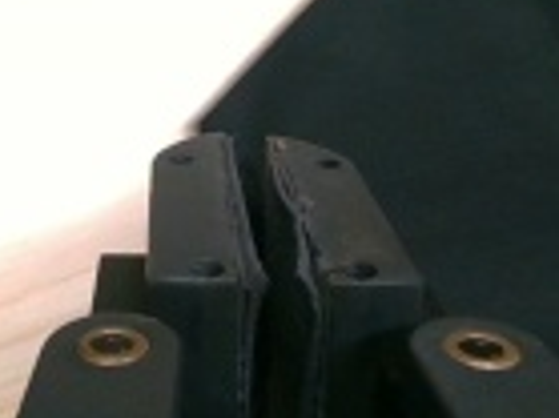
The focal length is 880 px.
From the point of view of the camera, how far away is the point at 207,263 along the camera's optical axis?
0.08m

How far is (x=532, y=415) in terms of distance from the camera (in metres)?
0.07

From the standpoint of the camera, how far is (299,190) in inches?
3.77

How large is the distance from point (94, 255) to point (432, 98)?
64 millimetres

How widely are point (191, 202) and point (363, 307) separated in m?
0.02

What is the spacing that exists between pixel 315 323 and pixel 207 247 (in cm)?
1.3

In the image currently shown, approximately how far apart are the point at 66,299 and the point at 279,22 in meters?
0.06

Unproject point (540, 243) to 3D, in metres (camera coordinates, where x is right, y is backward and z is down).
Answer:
(0.041, -0.145, 0.005)

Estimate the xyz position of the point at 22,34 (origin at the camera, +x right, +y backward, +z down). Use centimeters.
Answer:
(-4.5, -14.6, -3.0)

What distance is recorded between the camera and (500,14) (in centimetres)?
16.4

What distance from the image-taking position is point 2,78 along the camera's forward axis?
14.2 centimetres

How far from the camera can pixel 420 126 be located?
15.1 cm

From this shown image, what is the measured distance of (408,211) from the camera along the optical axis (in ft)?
0.47

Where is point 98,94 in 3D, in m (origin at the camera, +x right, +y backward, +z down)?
(-0.031, -0.144, -0.019)

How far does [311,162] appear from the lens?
0.10 meters

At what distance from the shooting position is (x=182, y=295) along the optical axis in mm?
80
